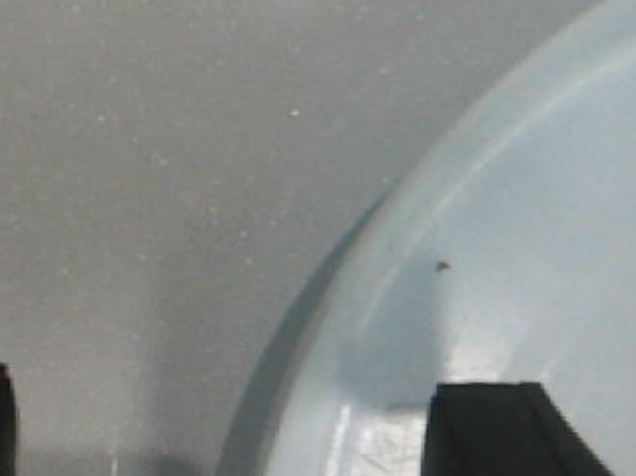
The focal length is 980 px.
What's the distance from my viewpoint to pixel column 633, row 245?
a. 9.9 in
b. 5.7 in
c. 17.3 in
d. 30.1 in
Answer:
b.
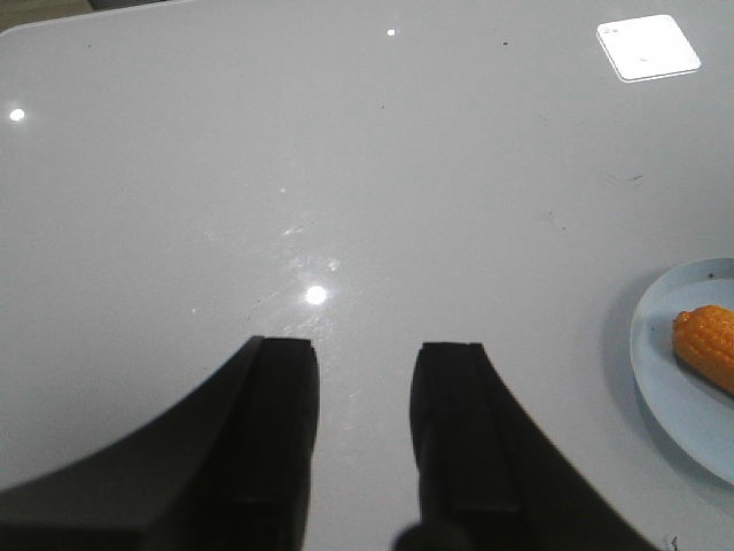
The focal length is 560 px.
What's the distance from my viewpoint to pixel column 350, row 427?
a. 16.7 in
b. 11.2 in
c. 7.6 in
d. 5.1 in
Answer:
a.
